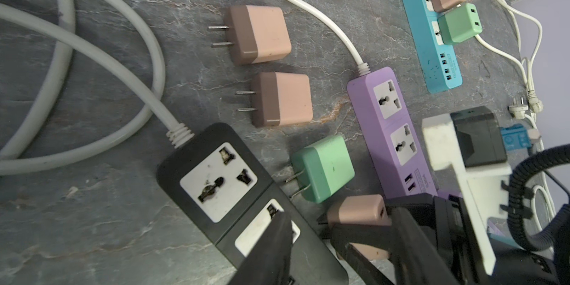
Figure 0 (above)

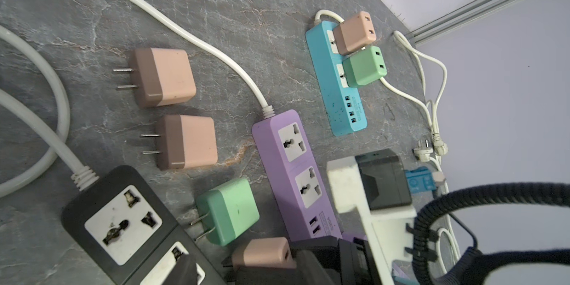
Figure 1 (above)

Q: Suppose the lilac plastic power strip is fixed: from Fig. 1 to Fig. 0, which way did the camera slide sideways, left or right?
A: Left.
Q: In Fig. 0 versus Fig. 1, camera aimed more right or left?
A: Left.
